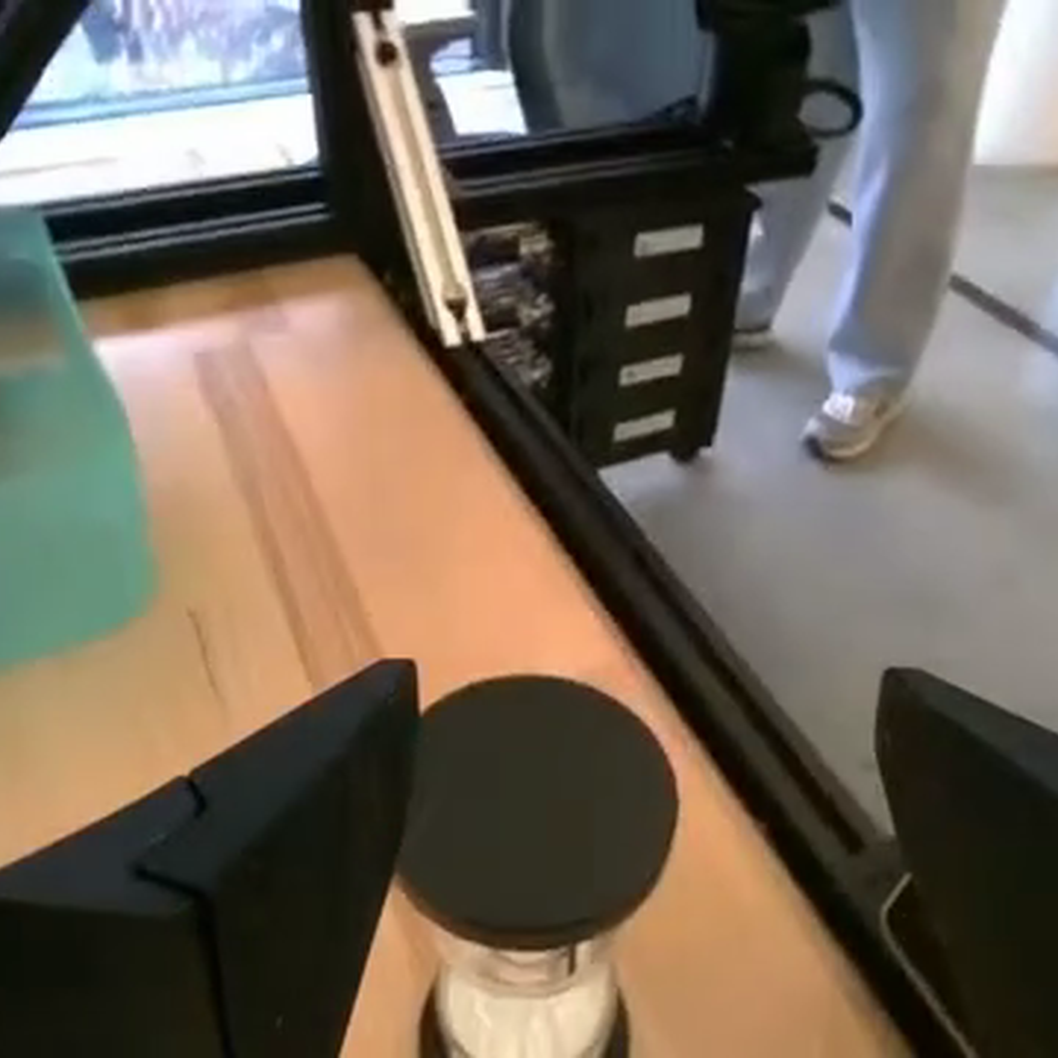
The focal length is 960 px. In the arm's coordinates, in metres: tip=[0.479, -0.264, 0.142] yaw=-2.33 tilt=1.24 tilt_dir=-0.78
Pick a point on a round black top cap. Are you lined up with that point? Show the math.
Round black top cap: pixel (542, 806)
Spot straight below the gripper: (613, 891)
Gap right in the picture ≈ -0.010 m
Gap up in the picture ≈ 0.014 m
Picture right, in the arm's axes = (cos(yaw), sin(yaw)) = (cos(-2.33), sin(-2.33)) = (-0.688, -0.725)
Picture up, in the arm's axes = (-sin(yaw), cos(yaw)) = (0.725, -0.688)
Move = gap right × picture right + gap up × picture up = -0.010 × (-0.688, -0.725) + 0.014 × (0.725, -0.688) = (0.017, -0.002) m
New position = tip + move = (0.479, -0.264) + (0.017, -0.002) = (0.496, -0.266) m
Distance to move = √(0.017² + (-0.002)²) = 0.017 m
Lined up (within 0.02 m)? 0.017 < 0.02, so yes
